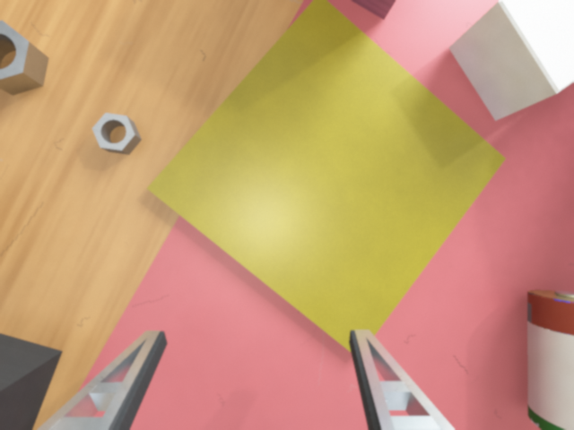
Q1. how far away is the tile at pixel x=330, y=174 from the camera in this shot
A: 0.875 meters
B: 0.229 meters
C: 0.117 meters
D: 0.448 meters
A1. C

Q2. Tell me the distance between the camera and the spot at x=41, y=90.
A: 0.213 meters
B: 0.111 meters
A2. B

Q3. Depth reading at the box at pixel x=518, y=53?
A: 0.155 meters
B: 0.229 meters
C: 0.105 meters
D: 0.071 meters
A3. C

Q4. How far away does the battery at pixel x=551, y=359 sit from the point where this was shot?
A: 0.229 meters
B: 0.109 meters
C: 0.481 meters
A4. B

